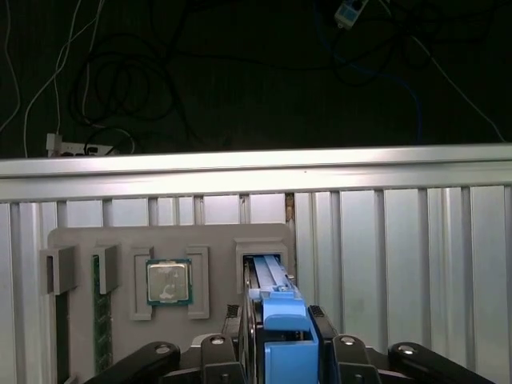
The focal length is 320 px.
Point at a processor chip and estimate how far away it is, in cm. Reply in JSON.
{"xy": [169, 282], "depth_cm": 25.5}
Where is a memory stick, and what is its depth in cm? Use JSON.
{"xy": [98, 312], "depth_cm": 24.3}
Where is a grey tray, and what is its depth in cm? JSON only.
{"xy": [215, 241], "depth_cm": 26.9}
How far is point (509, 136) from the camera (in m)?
1.137
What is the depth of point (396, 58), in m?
1.113
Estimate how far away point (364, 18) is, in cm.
110.7
